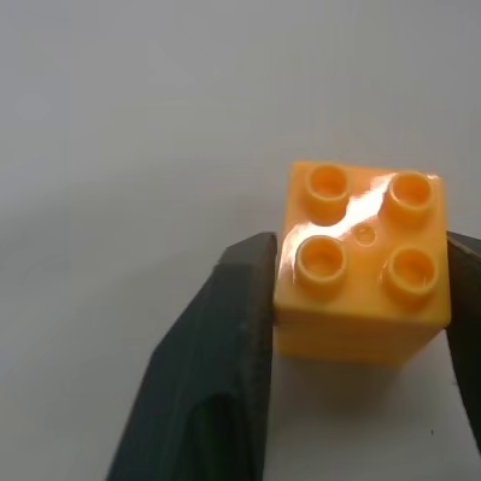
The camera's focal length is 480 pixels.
**Question:** Give me the width of the orange cube at (x=364, y=267), please. Reply in plain English.
**Answer:** For the orange cube at (x=364, y=267), the width is 3.1 cm.

**Question:** Tell me how far into the scene the orange cube at (x=364, y=267) sits, measured from the camera. Reply in plain English.
**Answer:** From the lens, the orange cube at (x=364, y=267) is about 8.6 cm away.

